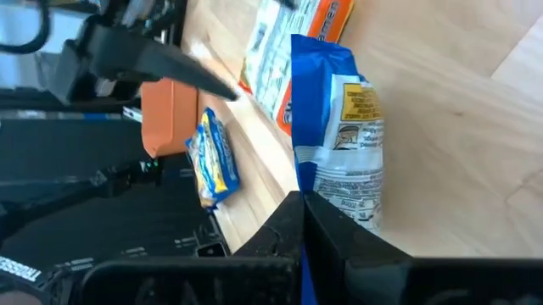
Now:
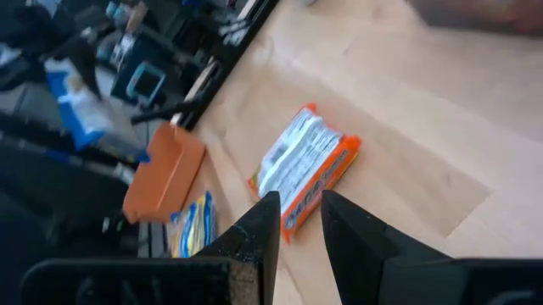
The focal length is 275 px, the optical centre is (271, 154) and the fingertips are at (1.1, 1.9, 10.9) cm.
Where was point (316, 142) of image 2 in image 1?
[296, 5]
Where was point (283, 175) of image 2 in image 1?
[270, 62]
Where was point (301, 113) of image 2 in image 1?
out of view
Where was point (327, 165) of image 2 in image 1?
[316, 30]
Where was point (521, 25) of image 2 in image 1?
out of view
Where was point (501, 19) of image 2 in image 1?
out of view
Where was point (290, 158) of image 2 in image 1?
[273, 36]
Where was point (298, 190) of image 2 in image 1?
[287, 76]
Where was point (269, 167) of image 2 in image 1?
[254, 57]
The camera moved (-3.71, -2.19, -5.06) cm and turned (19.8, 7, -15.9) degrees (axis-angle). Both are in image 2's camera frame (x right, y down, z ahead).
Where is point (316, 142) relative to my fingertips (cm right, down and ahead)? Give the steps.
In image 1: (296, 5)
Lens distortion: small
Without the rotation = (296, 5) rotated by (-19.8, -7, 15.9) degrees = (285, 118)
Disparity in x = 285 − 316 = -31 px
Pixels from centre = 285 − 271 = 14 px
Depth = (focal length × move right − pixels from centre × move ahead) ÷ disparity = (275 × (-3.71) − 14 × (-5.06)) ÷ (-31) = (-1020.25 − (-70.84)) ÷ (-31) = -949.41 ÷ (-31) = 30.6 cm
Right of the camera = (x − centre x) × depth ÷ focal length = (316 − 271) × 30.6 ÷ 275 = 5.0 cm
Down from the camera = (y − centre y) × depth ÷ focal length = (142 − 154) × 30.6 ÷ 275 = -1.3 cm
From the fingertips = (right, down, depth) − fingertips = (5.0, -1.3, 30.6) − (1.1, 1.9, 10.9) = (3.9, -3.2, 19.7) cm
Between the fingers? no
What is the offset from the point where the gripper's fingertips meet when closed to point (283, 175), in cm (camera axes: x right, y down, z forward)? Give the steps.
In image 1: (270, 62)
Lens distortion: small
Without the rotation = (270, 62) rotated by (-19.8, -7, 15.9) degrees = (249, 158)
Disparity in x = 249 − 283 = -34 px
Pixels from centre = 249 − 271 = -22 px
Depth = (focal length × move right − pixels from centre × move ahead) ÷ disparity = (275 × (-3.71) − (-22) × (-5.06)) ÷ (-34) = (-1020.25 − 111.32) ÷ (-34) = -1131.57 ÷ (-34) = 33.3 cm
Right of the camera = (x − centre x) × depth ÷ focal length = (283 − 271) × 33.3 ÷ 275 = 1.5 cm
Down from the camera = (y − centre y) × depth ÷ focal length = (175 − 154) × 33.3 ÷ 275 = 2.5 cm
From the fingertips = (right, down, depth) − fingertips = (1.5, 2.5, 33.3) − (1.1, 1.9, 10.9) = (0.4, 0.6, 22.4) cm
Between the fingers? no
